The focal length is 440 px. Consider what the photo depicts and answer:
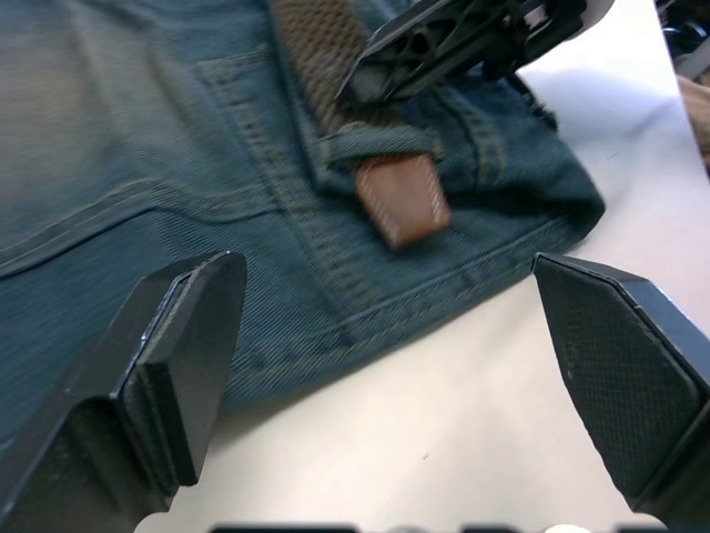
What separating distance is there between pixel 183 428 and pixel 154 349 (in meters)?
0.013

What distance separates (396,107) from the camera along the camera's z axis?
7.11 inches

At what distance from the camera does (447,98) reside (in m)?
0.193

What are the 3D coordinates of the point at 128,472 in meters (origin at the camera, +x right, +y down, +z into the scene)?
(-0.033, 0.030, 0.063)

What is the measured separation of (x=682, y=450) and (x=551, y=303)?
0.040m

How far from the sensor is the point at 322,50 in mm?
183

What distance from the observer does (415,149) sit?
171 mm

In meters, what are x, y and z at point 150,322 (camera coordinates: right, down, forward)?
(-0.030, 0.009, 0.064)

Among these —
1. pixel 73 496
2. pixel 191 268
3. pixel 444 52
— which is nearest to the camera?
pixel 73 496

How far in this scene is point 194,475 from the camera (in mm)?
69

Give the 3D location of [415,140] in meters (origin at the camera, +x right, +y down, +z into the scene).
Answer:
(0.024, -0.049, 0.171)

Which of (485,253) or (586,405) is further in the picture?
(485,253)

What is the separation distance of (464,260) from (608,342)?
4.50 inches

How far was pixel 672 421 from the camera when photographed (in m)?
0.061

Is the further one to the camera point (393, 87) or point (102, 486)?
point (393, 87)

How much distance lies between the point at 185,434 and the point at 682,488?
0.073 metres

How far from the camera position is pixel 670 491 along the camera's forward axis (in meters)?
0.064

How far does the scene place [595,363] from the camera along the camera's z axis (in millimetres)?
77

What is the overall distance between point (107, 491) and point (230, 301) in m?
0.040

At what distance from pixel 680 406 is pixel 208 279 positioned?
7.4 cm

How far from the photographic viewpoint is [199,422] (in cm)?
7.1

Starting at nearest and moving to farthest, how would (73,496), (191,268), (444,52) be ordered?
(73,496), (191,268), (444,52)

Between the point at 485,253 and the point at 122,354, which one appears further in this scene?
the point at 485,253
